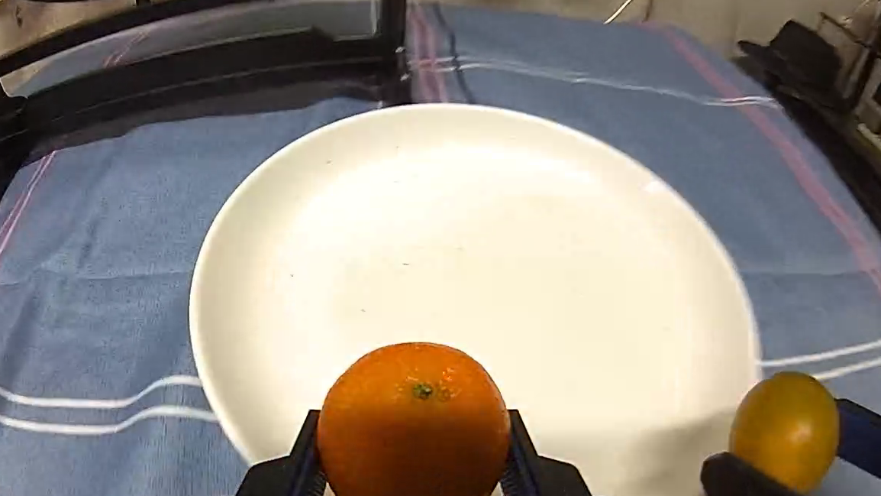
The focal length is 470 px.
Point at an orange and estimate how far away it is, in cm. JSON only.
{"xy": [416, 426], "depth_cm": 9.3}
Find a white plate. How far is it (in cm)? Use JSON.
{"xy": [505, 237], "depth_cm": 24.1}
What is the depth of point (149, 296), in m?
0.217
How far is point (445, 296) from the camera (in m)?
0.217
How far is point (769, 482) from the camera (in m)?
0.089
